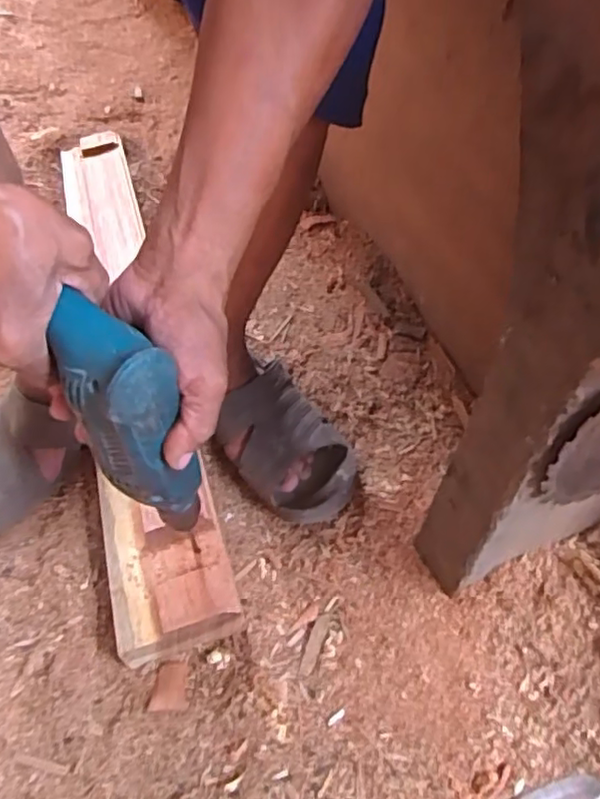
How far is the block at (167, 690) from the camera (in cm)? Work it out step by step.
Endpoints: (168, 661), (168, 712)
Actual size ≈ 4.2 cm
Apparent size = 712 − 661 = 51 px
Focal length ≈ 630 px
Depth = focal length × actual size / apparent size = 630 × 4.2 / 51 = 51.9 cm
